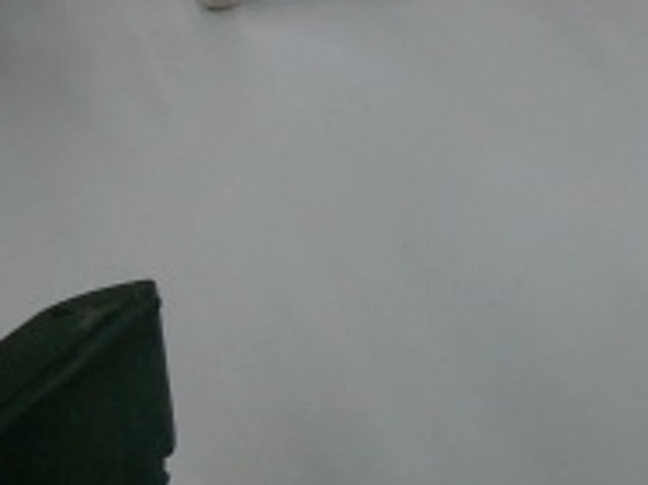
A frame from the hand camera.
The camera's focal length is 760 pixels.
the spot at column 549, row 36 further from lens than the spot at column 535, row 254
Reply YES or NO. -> YES
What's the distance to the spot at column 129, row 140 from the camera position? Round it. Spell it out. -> twenty-five centimetres
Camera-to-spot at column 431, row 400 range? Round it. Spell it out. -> twenty centimetres
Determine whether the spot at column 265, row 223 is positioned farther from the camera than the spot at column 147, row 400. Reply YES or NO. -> YES
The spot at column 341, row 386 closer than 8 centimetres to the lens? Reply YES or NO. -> NO
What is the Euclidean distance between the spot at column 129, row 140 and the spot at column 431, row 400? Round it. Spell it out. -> thirteen centimetres
